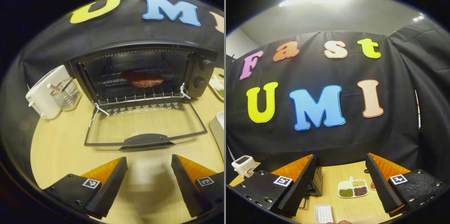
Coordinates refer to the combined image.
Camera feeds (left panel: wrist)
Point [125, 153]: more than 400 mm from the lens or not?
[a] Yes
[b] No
b
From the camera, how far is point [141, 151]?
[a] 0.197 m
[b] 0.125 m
a
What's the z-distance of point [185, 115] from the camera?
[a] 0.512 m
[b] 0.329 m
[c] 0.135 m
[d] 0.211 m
d
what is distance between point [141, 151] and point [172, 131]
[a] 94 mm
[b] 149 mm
a
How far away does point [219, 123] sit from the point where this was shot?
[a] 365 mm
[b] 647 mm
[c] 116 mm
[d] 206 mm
c
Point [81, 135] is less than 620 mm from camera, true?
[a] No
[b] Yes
b
